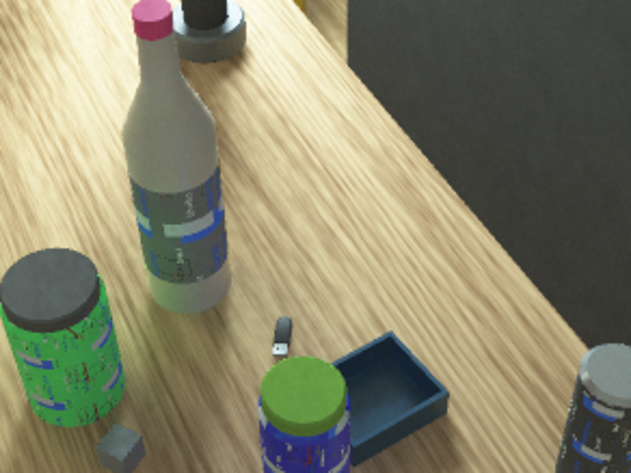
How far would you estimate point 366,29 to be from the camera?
1.858 metres

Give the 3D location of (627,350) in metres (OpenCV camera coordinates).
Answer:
(0.212, 0.078, 0.798)

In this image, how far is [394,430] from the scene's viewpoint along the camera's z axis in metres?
0.890

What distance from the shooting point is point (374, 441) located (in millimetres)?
883

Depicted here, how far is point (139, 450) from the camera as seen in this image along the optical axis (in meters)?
0.883

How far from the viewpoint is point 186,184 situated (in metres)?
0.886

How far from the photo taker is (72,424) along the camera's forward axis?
0.906 metres

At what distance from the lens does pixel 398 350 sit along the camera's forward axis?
942mm

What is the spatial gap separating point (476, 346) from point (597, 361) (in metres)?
0.187

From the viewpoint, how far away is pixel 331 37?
273.7 centimetres

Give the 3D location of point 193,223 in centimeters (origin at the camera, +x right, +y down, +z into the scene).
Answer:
(-10.0, -1.1, 91.9)
